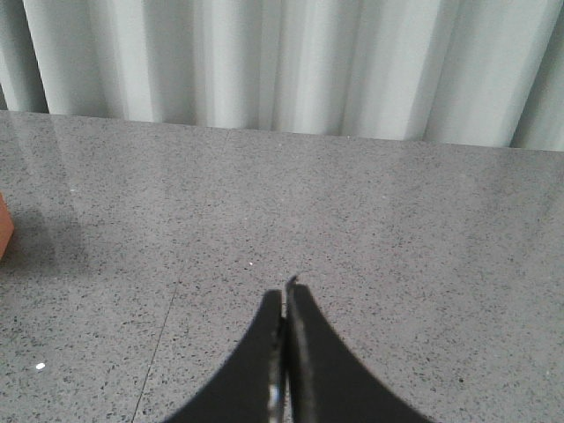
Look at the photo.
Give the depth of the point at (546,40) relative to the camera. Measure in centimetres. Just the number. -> 61
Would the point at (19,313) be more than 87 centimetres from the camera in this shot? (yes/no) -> no
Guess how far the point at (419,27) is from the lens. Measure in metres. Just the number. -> 0.59
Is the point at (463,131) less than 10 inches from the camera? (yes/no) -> no
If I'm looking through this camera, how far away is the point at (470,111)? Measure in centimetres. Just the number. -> 68
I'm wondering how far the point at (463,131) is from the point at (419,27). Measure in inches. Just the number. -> 8
